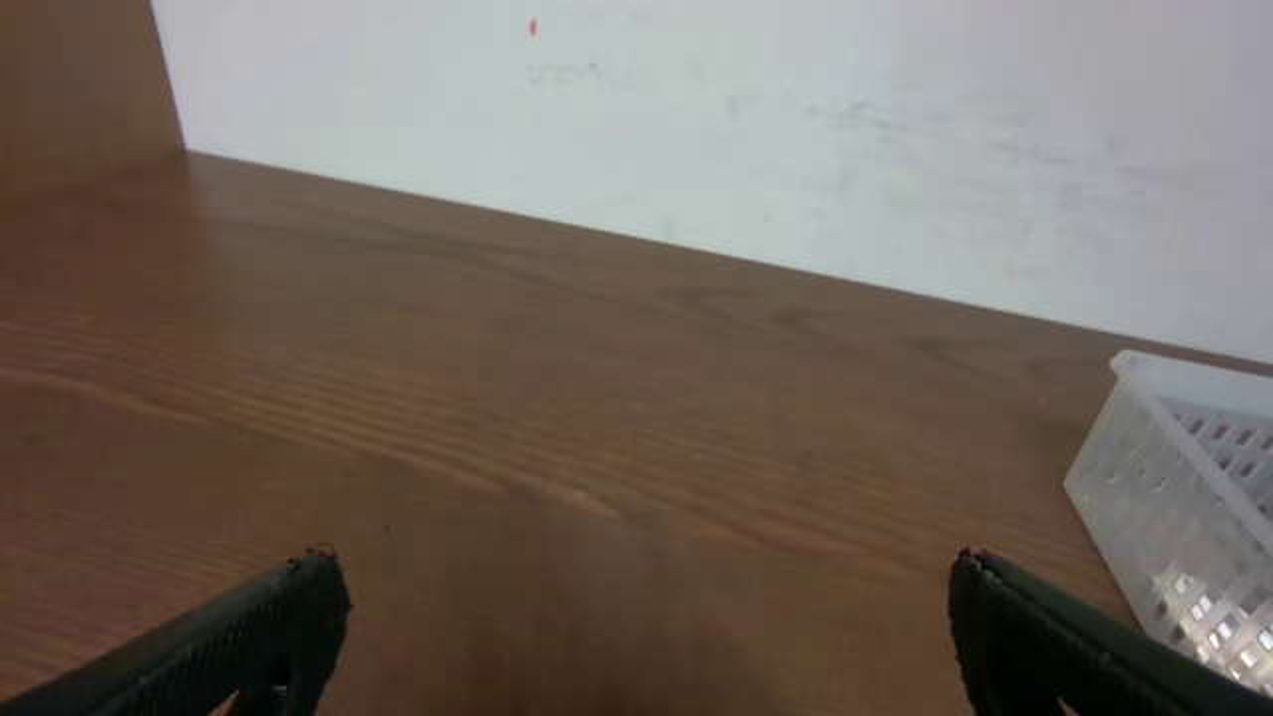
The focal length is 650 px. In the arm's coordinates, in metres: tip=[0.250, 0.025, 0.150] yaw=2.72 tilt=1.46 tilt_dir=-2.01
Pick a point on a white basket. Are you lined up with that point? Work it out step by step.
White basket: pixel (1194, 500)
Where the gripper would land if lowered vertically: below the image
Error right in the image ≈ 0.260 m
Error up in the image ≈ 0.143 m
Image right, in the arm's axes = (cos(yaw), sin(yaw)) = (cos(2.72), sin(2.72)) = (-0.912, 0.409)
Image up, in the arm's axes = (-sin(yaw), cos(yaw)) = (-0.409, -0.912)
Move = error right × image right + error up × image up = 0.260 × (-0.912, 0.409) + 0.143 × (-0.409, -0.912) = (-0.296, -0.024) m
New position = tip + move = (0.250, 0.025) + (-0.296, -0.024) = (-0.046, 0.001) m
Distance to move = √((-0.296)² + (-0.024)²) = 0.297 m
Lined up (within 0.02 m)? 0.297 ≥ 0.02, so no
